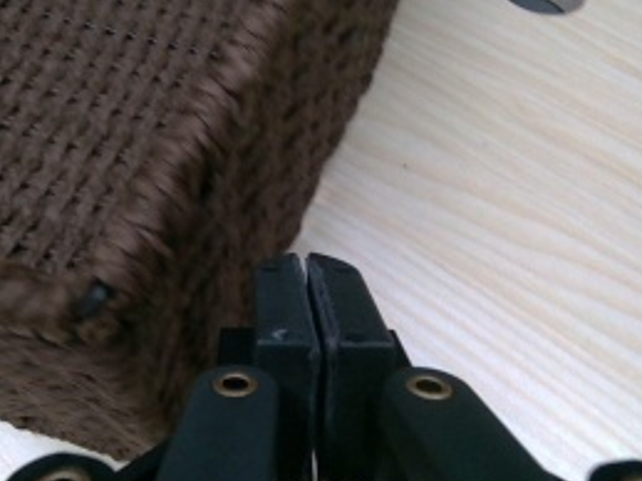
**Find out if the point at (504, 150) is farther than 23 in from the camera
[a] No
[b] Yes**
[a]

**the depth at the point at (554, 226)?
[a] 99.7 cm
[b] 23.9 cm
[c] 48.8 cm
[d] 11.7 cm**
[b]

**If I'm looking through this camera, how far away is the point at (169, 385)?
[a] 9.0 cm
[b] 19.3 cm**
[a]

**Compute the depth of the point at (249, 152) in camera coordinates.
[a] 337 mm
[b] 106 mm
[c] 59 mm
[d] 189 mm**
[b]

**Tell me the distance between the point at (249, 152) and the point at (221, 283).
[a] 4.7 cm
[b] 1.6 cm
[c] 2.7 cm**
[c]

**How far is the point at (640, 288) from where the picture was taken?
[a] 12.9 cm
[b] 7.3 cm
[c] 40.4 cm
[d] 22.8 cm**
[d]

